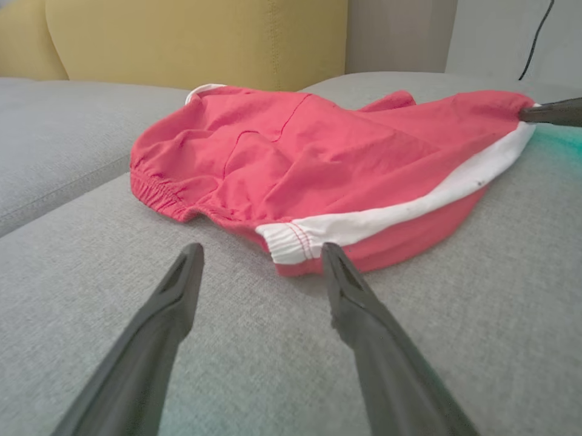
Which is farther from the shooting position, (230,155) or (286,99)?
(286,99)

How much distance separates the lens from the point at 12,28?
1.19 meters

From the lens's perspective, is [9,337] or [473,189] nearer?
[9,337]

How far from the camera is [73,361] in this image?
11.8 cm

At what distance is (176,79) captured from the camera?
751 mm

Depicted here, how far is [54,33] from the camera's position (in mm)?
1035

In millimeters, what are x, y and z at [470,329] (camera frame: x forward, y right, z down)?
(130, 77, 48)

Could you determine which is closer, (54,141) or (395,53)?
(54,141)

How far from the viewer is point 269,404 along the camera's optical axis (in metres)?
0.10

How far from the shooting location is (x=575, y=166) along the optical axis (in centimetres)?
23.3

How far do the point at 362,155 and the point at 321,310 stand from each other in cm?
11.2

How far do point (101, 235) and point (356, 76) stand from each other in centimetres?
50.8

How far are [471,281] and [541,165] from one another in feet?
0.50

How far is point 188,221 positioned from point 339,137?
4.88 inches

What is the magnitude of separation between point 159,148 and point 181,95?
0.47 m

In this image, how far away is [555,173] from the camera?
22.7 cm

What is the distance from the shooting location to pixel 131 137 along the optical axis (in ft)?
1.49

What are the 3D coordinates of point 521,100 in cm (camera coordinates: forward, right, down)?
(26.2, 19.2, -9.8)

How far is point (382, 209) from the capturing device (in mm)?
163

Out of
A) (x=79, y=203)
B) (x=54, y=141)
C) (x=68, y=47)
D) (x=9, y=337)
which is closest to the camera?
(x=9, y=337)

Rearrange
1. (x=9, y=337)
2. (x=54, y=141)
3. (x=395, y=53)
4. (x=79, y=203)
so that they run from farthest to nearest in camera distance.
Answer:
1. (x=395, y=53)
2. (x=54, y=141)
3. (x=79, y=203)
4. (x=9, y=337)

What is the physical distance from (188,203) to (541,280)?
0.663 feet

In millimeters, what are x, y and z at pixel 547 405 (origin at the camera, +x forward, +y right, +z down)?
(107, 93, 68)
